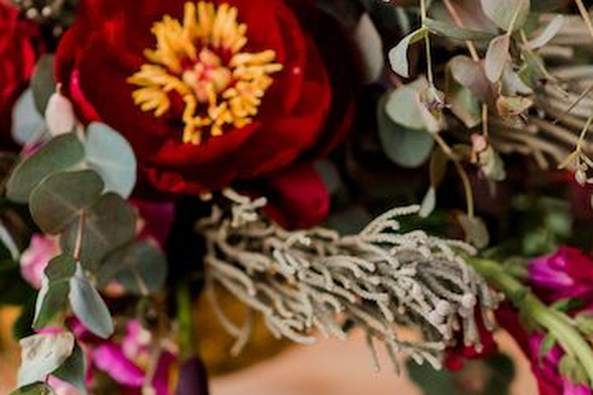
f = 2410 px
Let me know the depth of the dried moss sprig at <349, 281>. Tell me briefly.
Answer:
96.3 centimeters from the camera.
